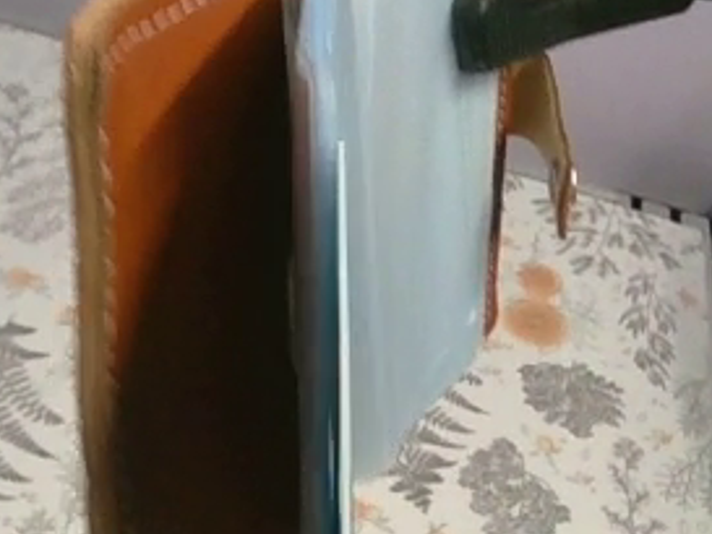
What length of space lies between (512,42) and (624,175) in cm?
69.0

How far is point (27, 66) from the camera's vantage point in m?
0.765

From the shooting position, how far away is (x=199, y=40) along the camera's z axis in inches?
4.27

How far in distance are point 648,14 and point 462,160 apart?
0.204ft

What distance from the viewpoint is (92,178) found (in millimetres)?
94

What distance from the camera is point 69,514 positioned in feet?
1.668

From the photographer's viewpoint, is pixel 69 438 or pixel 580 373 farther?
pixel 580 373

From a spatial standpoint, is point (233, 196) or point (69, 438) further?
point (69, 438)

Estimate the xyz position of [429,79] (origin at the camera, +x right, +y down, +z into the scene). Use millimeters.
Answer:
(12, -30, 185)

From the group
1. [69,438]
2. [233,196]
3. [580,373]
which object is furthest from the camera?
[580,373]

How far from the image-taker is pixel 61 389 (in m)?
0.562

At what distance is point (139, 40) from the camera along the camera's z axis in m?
0.096

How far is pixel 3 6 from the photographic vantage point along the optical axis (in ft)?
2.858

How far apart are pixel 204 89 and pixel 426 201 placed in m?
0.085

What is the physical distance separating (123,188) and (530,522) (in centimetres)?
49.9

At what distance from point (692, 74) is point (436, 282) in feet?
2.171

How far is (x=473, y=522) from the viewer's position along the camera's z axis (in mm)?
556

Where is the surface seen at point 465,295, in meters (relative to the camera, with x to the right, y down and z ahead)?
(0.021, 0.006, 0.224)

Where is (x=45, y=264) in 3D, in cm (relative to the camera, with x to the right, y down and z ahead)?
(-17.3, -0.1, 62.6)

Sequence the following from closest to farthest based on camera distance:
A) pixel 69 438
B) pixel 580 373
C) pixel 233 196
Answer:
pixel 233 196 → pixel 69 438 → pixel 580 373

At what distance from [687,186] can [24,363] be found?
1.727 ft

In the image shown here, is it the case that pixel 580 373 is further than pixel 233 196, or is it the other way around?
pixel 580 373

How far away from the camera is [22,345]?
578 millimetres
